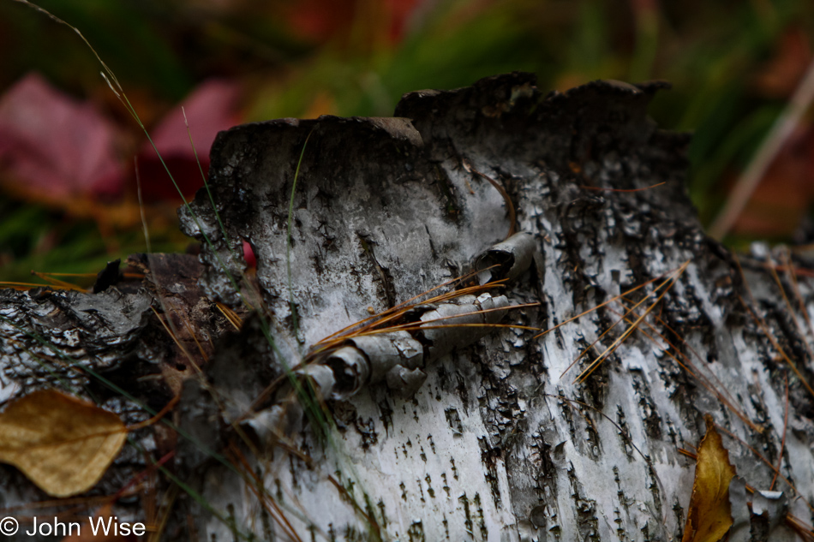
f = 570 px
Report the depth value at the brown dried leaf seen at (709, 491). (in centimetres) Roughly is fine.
21 centimeters
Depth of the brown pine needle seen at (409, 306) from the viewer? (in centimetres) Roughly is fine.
22 centimeters
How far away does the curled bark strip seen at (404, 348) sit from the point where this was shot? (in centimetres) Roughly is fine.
20 centimeters
